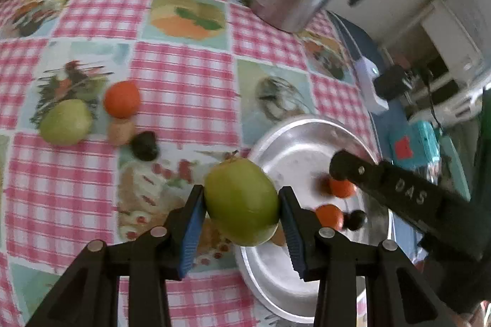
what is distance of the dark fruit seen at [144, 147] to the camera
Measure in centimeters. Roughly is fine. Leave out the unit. 17
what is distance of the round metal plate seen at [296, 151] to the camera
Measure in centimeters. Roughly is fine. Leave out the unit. 25
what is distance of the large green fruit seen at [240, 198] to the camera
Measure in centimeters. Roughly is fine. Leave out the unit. 10
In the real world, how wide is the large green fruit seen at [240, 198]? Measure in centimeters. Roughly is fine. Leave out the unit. 4
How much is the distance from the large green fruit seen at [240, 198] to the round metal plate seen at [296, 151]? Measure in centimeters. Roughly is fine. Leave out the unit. 16
